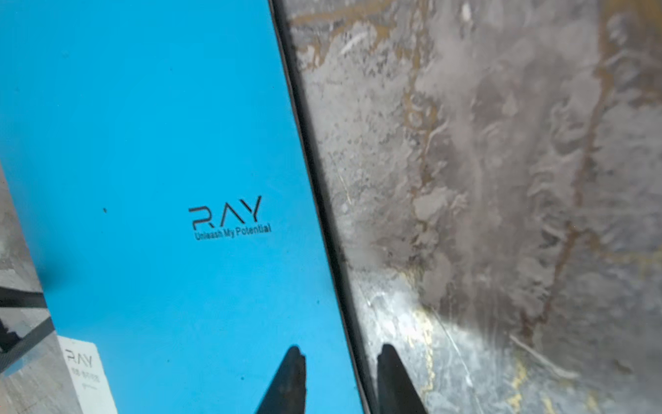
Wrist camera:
- Is point 584,125 more than 0.17 m from where the picture was taken?
(1) No
(2) Yes
- 1
- Need to know if point 178,121 is further from the camera than point 610,314.
(1) Yes
(2) No
- 1
- What's farther from the viewpoint: point 158,55 or point 86,260?
(1) point 86,260
(2) point 158,55
- 1
- dist point 86,260 to point 193,33?
(1) 0.07 m
(2) 0.15 m
(3) 0.32 m
- 2
- depth from camera for point 193,33
(1) 0.06 m
(2) 0.25 m
(3) 0.12 m
(4) 0.03 m
- 3
- So how far away from us is point 353,0 in this picture?
(1) 0.06 m
(2) 0.09 m
(3) 0.13 m
(4) 0.19 m
- 2
- How distant is point 158,55 from point 353,0?
(1) 0.16 m
(2) 0.08 m
(3) 0.04 m
- 2
